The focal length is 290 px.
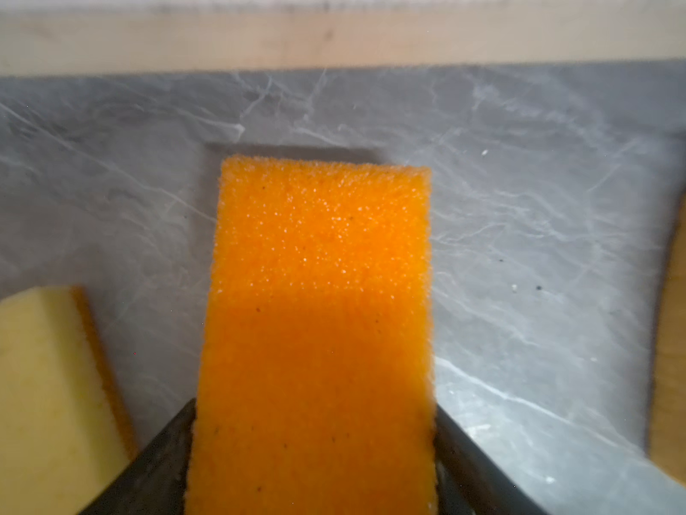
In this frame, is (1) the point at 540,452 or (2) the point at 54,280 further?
(1) the point at 540,452

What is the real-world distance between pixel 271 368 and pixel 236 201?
5.1cm

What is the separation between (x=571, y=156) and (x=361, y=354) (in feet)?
0.386

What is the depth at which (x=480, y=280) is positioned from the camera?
0.402 feet

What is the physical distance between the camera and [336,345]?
0.091 meters

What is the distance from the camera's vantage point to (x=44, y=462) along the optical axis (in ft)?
0.255

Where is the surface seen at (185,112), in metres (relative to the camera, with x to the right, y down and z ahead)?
(-0.064, -0.055, 0.109)

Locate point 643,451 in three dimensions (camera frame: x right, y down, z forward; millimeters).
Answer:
(116, 71, 128)

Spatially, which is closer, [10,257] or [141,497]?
[141,497]

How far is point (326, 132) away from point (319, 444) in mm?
103

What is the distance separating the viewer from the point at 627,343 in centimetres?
12.9

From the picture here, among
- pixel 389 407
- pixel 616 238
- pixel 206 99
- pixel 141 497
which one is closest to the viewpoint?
pixel 141 497

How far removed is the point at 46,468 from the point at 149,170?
0.316 ft

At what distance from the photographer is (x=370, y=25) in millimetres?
57

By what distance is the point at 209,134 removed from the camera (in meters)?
0.110

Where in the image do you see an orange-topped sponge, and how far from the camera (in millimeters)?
(320,275), 93 millimeters

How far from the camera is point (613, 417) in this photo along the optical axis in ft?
0.418

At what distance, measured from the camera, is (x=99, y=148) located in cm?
10.4
